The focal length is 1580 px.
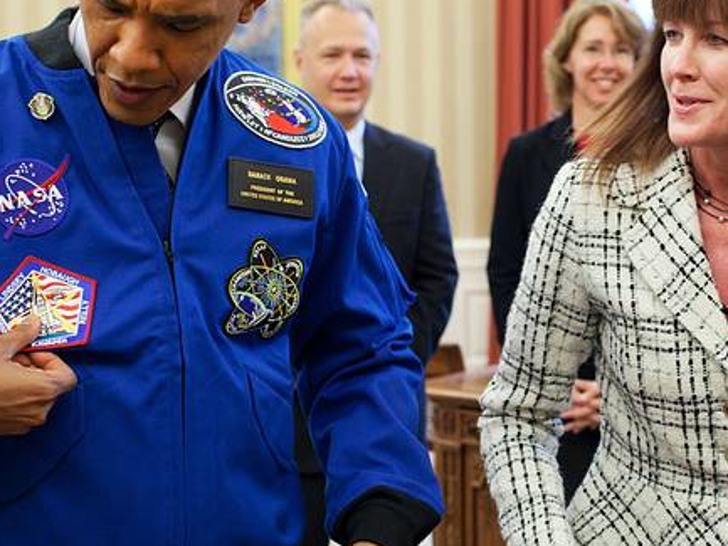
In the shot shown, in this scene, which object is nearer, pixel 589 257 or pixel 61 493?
pixel 61 493

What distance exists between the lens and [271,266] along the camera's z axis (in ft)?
5.13

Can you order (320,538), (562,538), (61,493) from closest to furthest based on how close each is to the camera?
1. (61,493)
2. (562,538)
3. (320,538)

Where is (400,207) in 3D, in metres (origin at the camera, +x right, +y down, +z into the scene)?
(0.09, -0.15, 3.60)

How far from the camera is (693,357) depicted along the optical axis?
1694mm

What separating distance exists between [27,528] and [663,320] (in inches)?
27.7

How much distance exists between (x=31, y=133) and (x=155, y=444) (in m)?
0.31

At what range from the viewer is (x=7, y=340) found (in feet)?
4.47

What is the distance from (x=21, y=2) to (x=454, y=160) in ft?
6.77

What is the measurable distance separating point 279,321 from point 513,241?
200 centimetres

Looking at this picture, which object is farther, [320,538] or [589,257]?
[320,538]

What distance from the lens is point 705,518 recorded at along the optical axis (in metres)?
1.70

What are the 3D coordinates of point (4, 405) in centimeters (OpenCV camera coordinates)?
(-29, 11, 134)

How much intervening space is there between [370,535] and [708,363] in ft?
1.40

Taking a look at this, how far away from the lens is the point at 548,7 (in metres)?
7.20

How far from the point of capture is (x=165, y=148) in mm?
1561

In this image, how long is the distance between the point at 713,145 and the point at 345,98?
1.97 meters

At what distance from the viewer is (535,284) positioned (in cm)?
180

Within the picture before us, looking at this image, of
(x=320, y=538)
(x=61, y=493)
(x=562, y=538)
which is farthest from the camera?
(x=320, y=538)

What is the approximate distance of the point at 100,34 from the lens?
1.46m

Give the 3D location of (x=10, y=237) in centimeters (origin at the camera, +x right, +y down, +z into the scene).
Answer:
(-31, -3, 145)

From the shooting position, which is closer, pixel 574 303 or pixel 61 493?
pixel 61 493

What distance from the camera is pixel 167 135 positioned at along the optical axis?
1.57 metres
